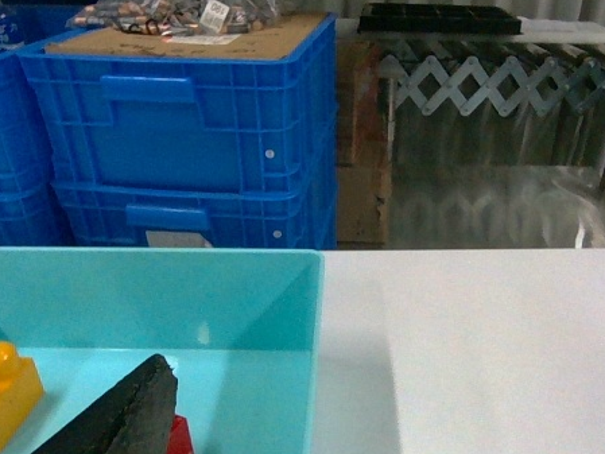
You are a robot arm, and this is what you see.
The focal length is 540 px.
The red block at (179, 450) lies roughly 31.2 cm from the fingertips.
